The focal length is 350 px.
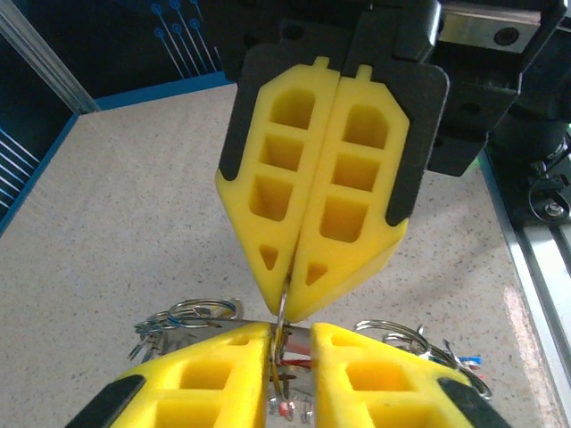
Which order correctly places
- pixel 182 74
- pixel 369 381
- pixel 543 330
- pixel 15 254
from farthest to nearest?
pixel 182 74 > pixel 15 254 > pixel 543 330 > pixel 369 381

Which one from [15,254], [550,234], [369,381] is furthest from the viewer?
[15,254]

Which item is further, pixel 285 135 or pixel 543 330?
pixel 543 330

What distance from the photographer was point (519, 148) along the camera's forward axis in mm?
350

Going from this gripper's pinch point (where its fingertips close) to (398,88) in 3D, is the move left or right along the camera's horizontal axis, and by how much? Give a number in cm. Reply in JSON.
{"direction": "right", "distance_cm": 2.6}

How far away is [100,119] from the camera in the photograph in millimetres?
689

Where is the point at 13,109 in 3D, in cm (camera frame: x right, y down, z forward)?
(-50.2, -19.3, 63.4)

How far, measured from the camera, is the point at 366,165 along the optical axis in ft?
0.283

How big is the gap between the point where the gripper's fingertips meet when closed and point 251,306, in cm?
28.1

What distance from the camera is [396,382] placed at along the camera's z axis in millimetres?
69

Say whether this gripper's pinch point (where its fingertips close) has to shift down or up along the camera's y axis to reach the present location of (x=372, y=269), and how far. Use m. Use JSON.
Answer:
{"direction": "up", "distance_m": 0.020}

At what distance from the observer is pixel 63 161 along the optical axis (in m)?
0.634

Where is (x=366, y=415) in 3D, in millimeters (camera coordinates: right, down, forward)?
(13, 32, 54)

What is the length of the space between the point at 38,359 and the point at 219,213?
0.267m

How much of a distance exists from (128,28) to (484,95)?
0.698 metres

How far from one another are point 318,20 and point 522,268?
317 mm

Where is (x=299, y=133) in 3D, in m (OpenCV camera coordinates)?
(0.004, -0.020, 0.088)

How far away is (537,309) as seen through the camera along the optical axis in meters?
0.291

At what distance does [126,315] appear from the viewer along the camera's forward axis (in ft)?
1.309

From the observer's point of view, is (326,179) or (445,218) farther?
(445,218)

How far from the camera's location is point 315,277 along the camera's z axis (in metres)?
0.088

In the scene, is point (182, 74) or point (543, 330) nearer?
point (543, 330)

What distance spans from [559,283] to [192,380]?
0.343 m

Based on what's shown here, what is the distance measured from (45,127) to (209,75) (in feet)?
1.139

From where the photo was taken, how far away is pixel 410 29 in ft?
0.277

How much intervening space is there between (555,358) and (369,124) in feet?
0.964

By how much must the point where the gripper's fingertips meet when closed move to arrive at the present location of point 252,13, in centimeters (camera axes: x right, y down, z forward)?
(-1.1, -9.4, 1.0)
